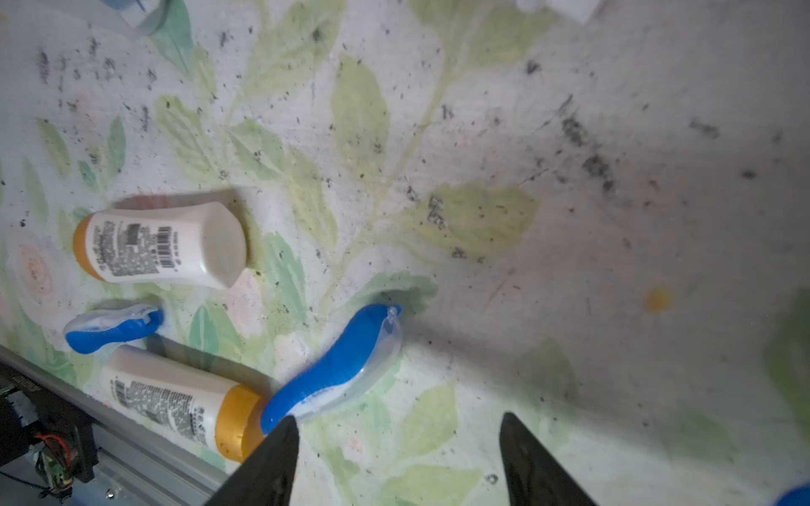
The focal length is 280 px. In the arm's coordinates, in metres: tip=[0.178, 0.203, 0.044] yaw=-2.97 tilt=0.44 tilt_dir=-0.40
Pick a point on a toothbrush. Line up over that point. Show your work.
Toothbrush: pixel (361, 355)
Spot straight below the gripper: (428, 367)
Offset right in the picture ≈ -0.024 m
Offset up in the picture ≈ 0.010 m
Picture right, in the arm's axes = (cos(yaw), sin(yaw)) = (cos(-2.97), sin(-2.97)) = (-0.985, -0.171)
Picture up, in the arm's axes = (-sin(yaw), cos(yaw)) = (0.171, -0.985)
Move = offset right * picture right + offset up * picture up = -0.024 * (-0.985, -0.171) + 0.010 * (0.171, -0.985) = (0.025, -0.006) m
Goal = tip + move = (0.178, 0.203) + (0.025, -0.006) = (0.203, 0.197) m
Distance to move = sqrt(0.025^2 + (-0.006)^2) = 0.026 m
Lined up before the move (within 0.02 m)? 0.026 >= 0.02, so no
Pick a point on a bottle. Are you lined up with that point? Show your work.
Bottle: pixel (181, 245)
Spot straight below the gripper: (428, 367)
Offset right in the picture ≈ -0.110 m
Offset up in the picture ≈ 0.049 m
Picture right, in the arm's axes = (cos(yaw), sin(yaw)) = (cos(-2.97), sin(-2.97)) = (-0.985, -0.171)
Picture up, in the arm's axes = (-sin(yaw), cos(yaw)) = (0.171, -0.985)
Move = offset right * picture right + offset up * picture up = -0.110 * (-0.985, -0.171) + 0.049 * (0.171, -0.985) = (0.117, -0.029) m
Goal = tip + move = (0.178, 0.203) + (0.117, -0.029) = (0.295, 0.174) m
Distance to move = sqrt(0.117^2 + (-0.029)^2) = 0.121 m
Lined up (within 0.02 m)? 0.121 >= 0.02, so no
